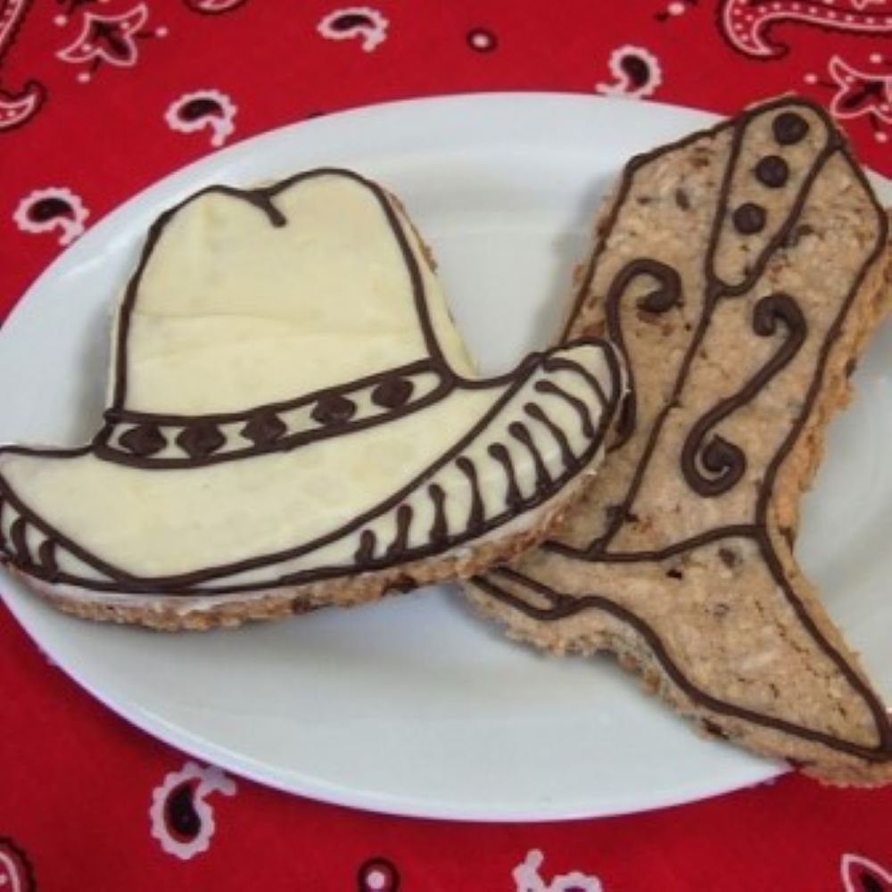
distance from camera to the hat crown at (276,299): 337 mm
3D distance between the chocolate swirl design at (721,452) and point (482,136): 81 mm
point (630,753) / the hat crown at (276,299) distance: 91 mm
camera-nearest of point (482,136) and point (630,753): point (630,753)
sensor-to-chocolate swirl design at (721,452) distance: 329 mm
